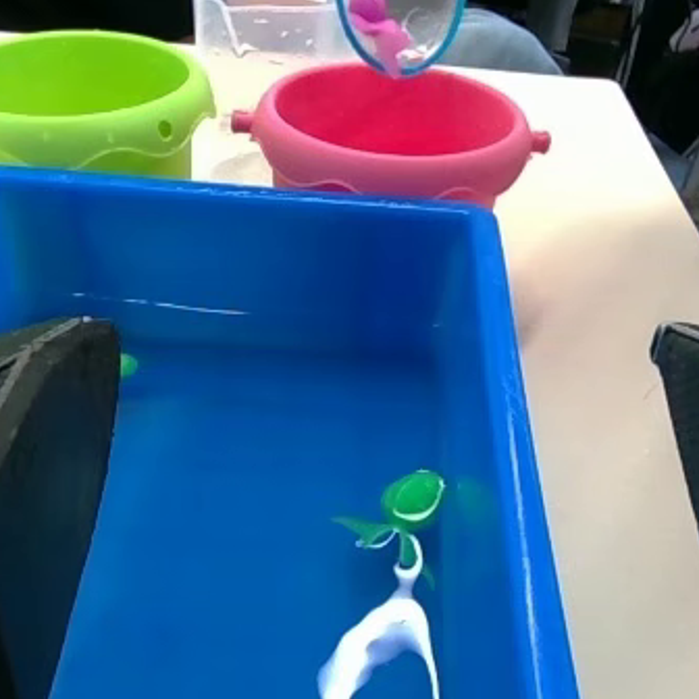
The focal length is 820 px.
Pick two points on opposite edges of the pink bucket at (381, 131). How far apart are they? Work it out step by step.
Physical size ≈ 13.4 cm
Endpoints: (234, 117), (549, 147)
Apparent size = √((549 - 234)² + (147 - 117)²) = 316 px
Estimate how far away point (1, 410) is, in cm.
6.6
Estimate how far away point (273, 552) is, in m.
0.250
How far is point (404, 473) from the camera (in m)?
0.281
